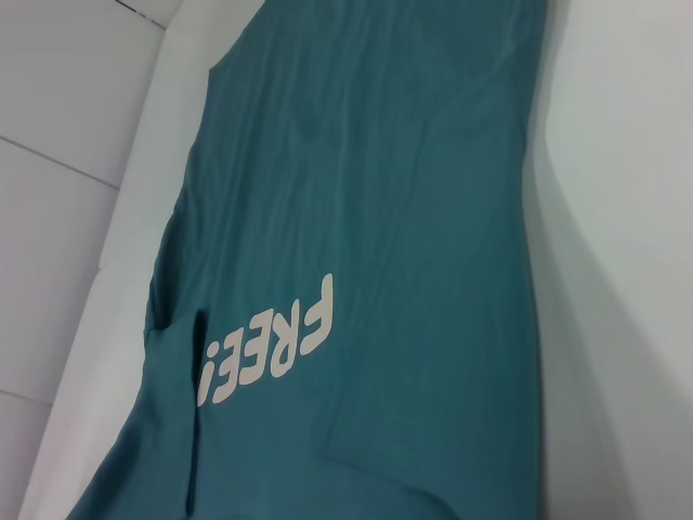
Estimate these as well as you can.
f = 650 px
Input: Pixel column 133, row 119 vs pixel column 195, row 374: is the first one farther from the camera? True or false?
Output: True.
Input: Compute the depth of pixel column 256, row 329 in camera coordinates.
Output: ~46.0 cm.
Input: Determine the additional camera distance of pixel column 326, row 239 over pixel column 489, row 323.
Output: ~14.0 cm.
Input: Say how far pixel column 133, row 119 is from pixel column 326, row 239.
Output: ~98.9 cm.
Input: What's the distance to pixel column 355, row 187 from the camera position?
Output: ~41.6 cm.
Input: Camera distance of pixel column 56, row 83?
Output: ~119.8 cm.
